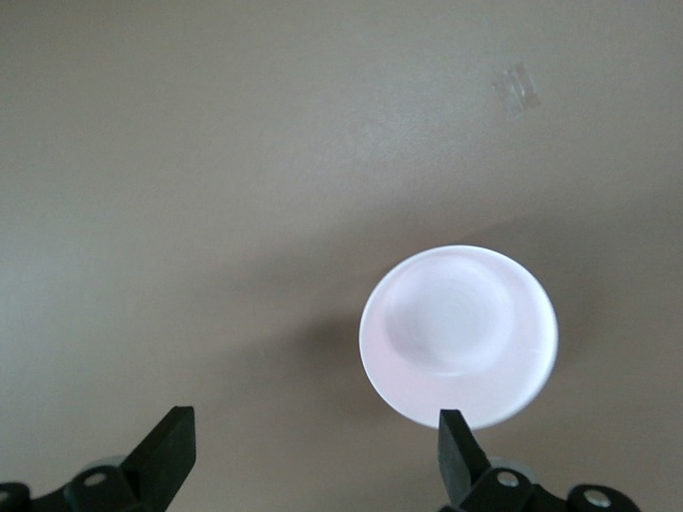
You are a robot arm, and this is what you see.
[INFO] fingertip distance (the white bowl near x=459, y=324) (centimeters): 16.6
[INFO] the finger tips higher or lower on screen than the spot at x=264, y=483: higher
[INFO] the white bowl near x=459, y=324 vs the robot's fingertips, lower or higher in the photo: higher
